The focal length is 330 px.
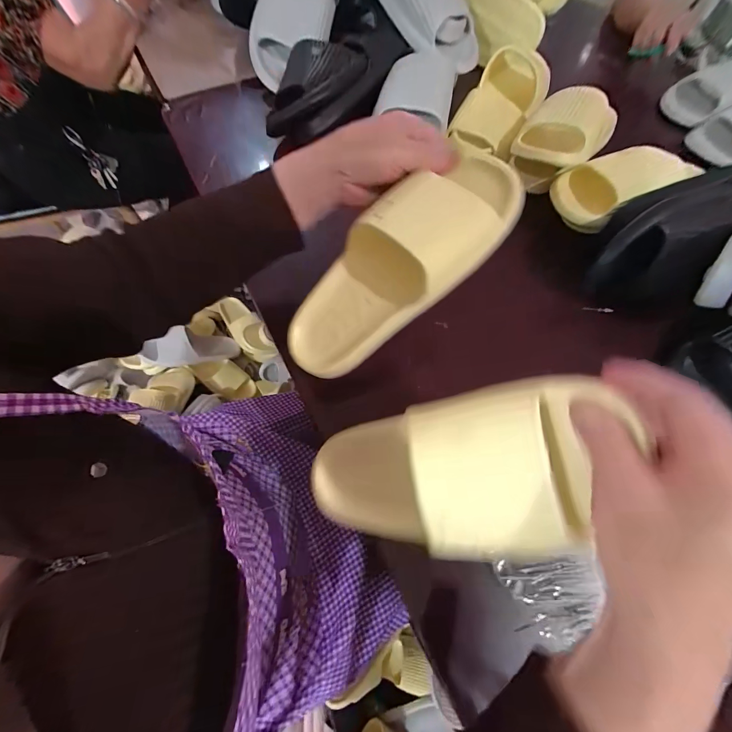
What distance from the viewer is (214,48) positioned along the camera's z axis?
677 millimetres

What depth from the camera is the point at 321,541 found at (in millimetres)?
467

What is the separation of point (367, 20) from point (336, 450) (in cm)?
77.4

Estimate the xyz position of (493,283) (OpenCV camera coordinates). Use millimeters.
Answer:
(208, -135, 539)

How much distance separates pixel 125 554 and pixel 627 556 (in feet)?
0.880

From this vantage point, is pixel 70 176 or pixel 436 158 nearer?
pixel 436 158

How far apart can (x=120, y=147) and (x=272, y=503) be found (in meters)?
0.943

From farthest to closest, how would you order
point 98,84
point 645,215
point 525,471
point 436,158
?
point 98,84 → point 645,215 → point 436,158 → point 525,471

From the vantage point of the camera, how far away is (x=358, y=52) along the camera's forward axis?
0.485 meters

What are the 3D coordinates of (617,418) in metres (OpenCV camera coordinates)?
(0.136, 0.028, 0.179)

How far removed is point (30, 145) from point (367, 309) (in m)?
0.998

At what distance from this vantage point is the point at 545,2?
0.708 meters

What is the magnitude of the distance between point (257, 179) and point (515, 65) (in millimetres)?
556

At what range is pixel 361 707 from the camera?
0.833 meters

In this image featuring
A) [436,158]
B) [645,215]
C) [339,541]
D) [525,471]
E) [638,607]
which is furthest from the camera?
[339,541]

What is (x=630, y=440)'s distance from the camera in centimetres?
17.2

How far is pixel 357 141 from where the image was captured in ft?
0.854

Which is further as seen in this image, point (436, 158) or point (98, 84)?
point (98, 84)

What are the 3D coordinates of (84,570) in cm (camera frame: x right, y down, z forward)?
(-14.8, 10.8, 17.4)

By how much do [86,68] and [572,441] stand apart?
38.04 inches

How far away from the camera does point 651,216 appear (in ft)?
1.170

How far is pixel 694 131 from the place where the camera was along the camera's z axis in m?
0.568
